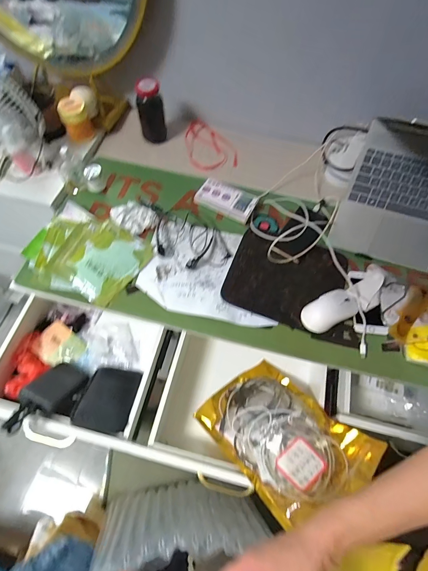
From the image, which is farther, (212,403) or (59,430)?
(212,403)

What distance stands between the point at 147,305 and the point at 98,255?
0.149 m

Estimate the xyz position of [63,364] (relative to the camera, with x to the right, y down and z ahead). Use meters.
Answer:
(-0.314, 0.165, 0.651)

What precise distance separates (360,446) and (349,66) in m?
0.638

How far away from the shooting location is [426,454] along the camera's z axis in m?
0.311

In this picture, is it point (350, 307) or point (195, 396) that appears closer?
point (350, 307)

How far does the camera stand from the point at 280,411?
55.7cm

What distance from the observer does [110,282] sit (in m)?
0.629

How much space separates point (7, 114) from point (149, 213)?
0.358 metres

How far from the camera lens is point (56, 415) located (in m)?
0.548

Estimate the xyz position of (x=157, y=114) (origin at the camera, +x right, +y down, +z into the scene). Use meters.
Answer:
(-0.150, -0.457, 0.829)

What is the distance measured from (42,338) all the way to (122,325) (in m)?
0.164

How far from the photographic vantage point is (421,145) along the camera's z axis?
57.1cm

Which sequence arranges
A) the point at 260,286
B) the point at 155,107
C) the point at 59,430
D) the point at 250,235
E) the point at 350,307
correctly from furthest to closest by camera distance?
the point at 155,107 > the point at 250,235 > the point at 260,286 > the point at 350,307 > the point at 59,430

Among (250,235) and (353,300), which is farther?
(250,235)

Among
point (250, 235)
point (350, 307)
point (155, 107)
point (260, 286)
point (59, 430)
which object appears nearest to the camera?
point (59, 430)

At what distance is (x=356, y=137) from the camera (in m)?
0.696

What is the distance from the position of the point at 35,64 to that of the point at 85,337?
734 millimetres

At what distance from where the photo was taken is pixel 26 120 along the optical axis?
26.64 inches

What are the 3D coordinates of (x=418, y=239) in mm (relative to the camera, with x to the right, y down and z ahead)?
(419, -95, 638)

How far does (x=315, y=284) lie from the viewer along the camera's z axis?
0.638 metres

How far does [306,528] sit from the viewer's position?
309 millimetres

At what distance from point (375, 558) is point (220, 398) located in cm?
33.0
